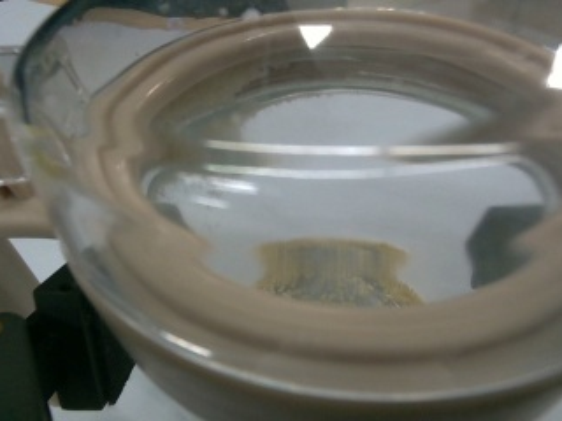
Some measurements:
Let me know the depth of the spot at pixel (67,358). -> I'd say 0.070 m.
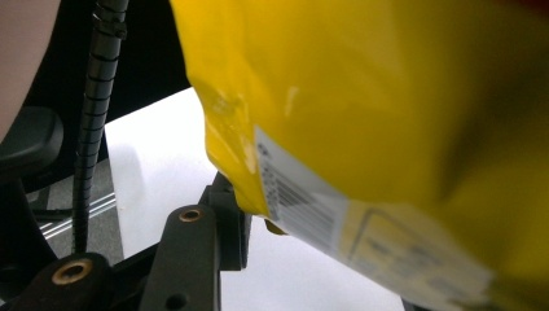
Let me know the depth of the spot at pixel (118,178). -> I'd say 0.298 m.
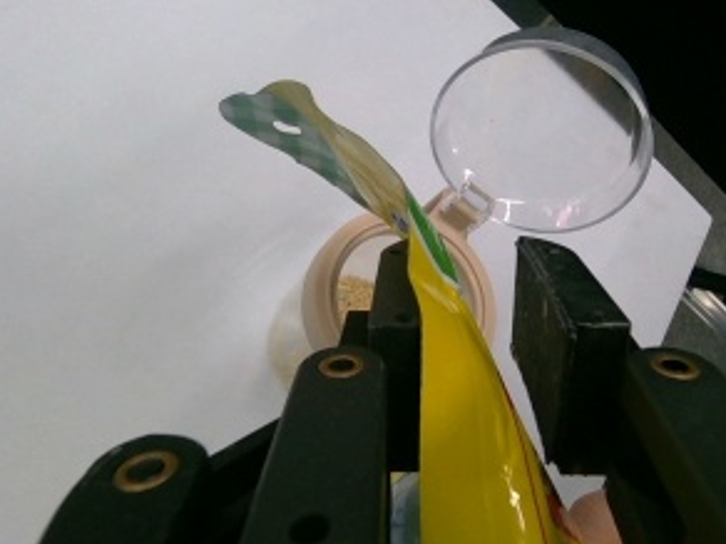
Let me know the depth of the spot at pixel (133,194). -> I'd say 0.286 m.
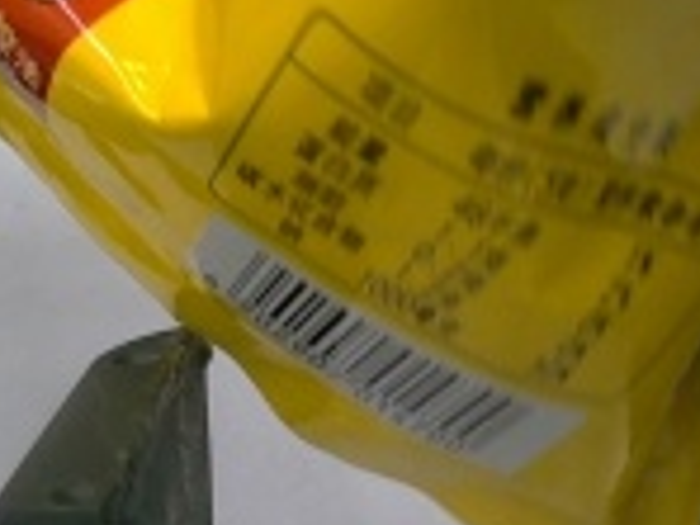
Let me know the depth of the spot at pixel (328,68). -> I'd say 0.067 m.
